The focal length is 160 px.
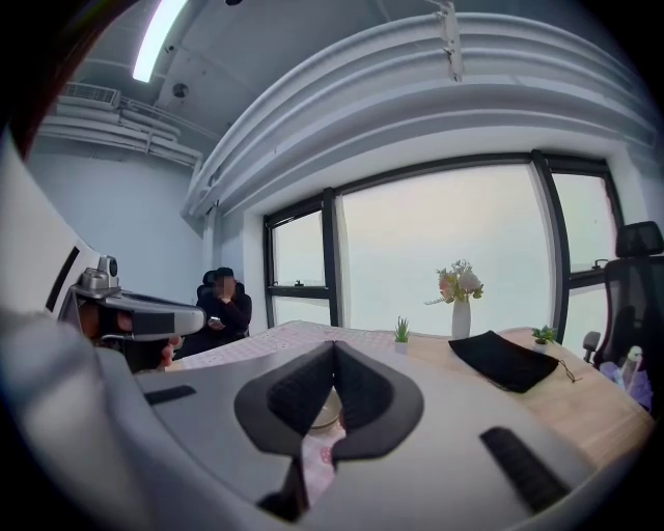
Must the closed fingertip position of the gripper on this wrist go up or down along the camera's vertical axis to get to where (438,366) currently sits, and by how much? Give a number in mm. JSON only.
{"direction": "down", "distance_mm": 278}

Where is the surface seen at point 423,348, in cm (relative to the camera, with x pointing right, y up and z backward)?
(34.6, -33.4, -52.7)

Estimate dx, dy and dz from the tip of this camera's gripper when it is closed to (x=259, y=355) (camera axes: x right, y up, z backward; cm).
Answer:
(-31.0, -32.5, -45.3)

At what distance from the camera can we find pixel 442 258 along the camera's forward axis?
926mm

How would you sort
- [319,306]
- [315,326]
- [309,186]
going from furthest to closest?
[319,306] > [309,186] > [315,326]

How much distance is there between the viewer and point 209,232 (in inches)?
68.58

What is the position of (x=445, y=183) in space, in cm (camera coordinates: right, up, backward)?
(76.8, 57.3, -89.5)

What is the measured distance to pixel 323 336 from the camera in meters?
0.758

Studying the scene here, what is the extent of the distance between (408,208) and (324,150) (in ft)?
2.465

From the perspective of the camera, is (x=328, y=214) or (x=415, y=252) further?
(x=328, y=214)

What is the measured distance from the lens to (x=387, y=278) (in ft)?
3.693

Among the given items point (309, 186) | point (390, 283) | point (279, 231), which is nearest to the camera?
point (390, 283)

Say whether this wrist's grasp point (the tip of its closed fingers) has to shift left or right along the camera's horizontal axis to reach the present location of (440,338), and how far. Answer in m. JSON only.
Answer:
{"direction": "right", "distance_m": 0.470}

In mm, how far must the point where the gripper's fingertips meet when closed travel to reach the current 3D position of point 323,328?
839

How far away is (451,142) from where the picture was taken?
26.38 inches

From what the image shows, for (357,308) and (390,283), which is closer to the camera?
(390,283)

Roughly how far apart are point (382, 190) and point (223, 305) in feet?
5.260

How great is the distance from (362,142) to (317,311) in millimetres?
1399

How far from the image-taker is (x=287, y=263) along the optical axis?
5.512 ft

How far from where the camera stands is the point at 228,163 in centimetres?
111.2

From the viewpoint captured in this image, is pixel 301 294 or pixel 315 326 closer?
pixel 315 326

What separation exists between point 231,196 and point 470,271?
2.291 meters

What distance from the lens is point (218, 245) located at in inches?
74.59

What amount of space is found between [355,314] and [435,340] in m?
0.748

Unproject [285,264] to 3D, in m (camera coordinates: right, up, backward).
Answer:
(-0.561, -0.006, -1.697)

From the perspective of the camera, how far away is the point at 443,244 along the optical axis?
0.922 metres

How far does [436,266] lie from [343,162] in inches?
36.66
